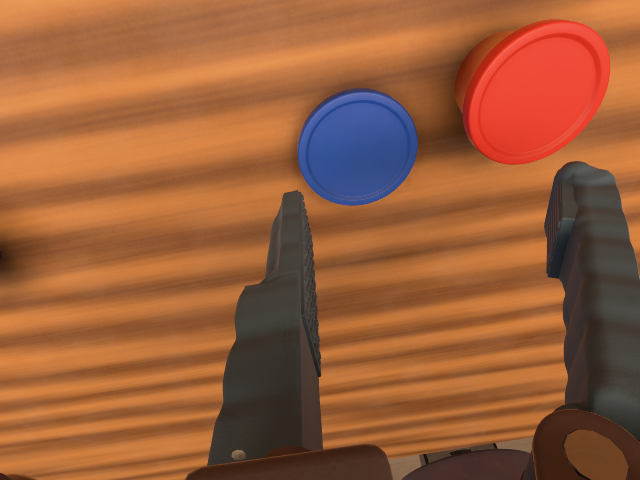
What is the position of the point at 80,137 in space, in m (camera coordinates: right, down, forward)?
(-0.155, -0.066, 0.239)

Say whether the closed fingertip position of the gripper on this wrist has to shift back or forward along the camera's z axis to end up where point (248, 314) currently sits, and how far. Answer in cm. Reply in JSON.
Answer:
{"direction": "back", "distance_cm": 8.3}

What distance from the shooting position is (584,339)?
10.1cm

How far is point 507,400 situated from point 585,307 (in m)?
0.45

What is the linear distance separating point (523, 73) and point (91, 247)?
1.036ft

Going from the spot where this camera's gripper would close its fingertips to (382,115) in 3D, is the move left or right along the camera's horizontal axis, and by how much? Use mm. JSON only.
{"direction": "right", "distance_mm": 46}

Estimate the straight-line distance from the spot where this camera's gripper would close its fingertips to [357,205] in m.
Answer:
0.09

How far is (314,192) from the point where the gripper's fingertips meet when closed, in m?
0.08

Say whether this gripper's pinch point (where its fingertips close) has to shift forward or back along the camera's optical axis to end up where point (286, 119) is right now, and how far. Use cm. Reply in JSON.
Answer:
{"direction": "forward", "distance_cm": 4.0}

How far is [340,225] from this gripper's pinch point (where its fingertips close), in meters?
0.10

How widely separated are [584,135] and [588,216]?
6.76 inches

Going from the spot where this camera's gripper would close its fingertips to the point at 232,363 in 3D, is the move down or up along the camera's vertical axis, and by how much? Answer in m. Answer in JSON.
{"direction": "down", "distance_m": 0.048}

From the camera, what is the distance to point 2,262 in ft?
0.96

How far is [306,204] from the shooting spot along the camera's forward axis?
283mm

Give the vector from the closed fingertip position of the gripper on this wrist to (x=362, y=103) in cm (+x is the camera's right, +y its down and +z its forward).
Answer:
(3.3, -7.2, 2.4)

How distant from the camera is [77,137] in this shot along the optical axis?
0.24 metres

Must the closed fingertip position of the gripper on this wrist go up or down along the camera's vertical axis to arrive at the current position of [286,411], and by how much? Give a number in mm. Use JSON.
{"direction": "down", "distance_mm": 54}

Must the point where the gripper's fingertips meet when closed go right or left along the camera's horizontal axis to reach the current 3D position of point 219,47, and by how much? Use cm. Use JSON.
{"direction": "left", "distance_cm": 5.2}

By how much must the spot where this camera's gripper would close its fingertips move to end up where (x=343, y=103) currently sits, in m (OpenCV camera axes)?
(0.021, -0.071, 0.022)

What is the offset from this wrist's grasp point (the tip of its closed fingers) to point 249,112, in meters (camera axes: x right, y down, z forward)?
(-0.039, -0.070, 0.035)
